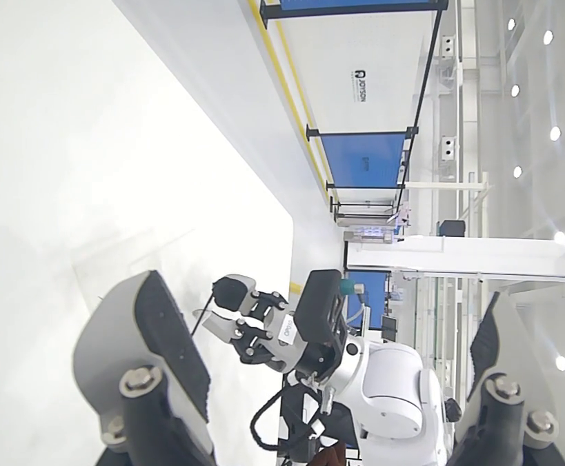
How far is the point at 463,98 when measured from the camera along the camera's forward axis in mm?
5179

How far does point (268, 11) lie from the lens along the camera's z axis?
2.218 metres

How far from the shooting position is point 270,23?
2334mm

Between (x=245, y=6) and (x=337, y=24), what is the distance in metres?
0.595

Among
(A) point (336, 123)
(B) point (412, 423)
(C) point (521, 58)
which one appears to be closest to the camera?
(B) point (412, 423)

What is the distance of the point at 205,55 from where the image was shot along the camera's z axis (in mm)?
1666

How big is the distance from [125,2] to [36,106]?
1179 mm

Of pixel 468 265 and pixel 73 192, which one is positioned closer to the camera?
pixel 73 192

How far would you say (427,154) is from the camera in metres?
5.229

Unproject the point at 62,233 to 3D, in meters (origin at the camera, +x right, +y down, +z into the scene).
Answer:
(-0.146, 0.001, 0.238)

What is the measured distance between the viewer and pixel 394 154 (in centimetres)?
359.9

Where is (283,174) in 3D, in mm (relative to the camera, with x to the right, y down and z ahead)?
(15, -491, 2942)

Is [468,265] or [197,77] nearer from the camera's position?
[197,77]

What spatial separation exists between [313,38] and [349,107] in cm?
73.7

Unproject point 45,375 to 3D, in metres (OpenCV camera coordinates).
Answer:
(-0.155, 0.093, 0.220)

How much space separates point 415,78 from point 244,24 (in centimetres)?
130.7

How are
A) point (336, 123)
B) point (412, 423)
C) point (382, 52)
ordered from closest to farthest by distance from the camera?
point (412, 423), point (382, 52), point (336, 123)

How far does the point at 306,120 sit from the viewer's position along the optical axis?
10.997 feet

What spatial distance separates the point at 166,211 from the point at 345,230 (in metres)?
5.496

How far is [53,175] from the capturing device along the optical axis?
234 mm

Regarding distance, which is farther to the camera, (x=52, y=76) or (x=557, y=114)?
(x=557, y=114)

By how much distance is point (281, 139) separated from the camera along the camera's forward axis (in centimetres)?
286.9

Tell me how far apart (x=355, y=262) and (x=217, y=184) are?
504.9cm
